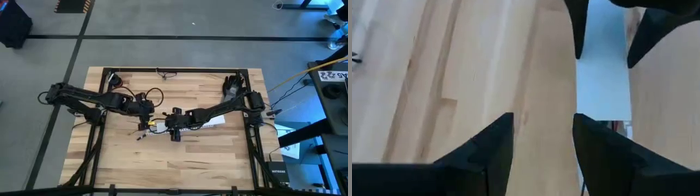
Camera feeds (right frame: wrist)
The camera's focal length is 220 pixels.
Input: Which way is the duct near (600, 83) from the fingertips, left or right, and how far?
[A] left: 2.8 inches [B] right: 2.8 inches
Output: B
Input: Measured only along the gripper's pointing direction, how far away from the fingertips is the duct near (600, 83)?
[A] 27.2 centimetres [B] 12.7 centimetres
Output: B
